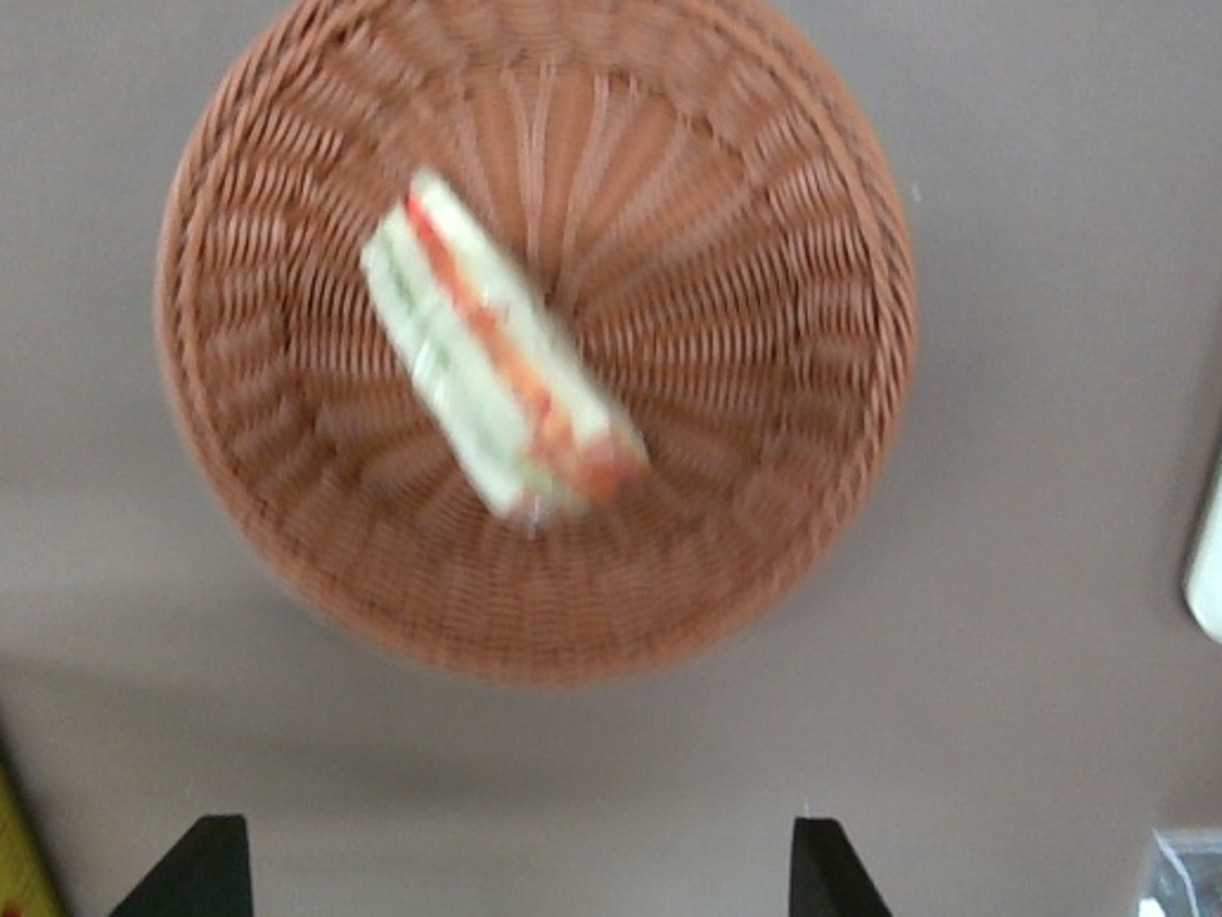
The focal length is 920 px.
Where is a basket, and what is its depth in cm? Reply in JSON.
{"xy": [780, 501], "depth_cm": 40.1}
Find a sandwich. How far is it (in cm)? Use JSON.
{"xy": [500, 354], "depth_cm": 30.8}
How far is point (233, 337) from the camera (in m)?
0.372
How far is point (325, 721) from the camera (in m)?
0.494
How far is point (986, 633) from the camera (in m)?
0.466
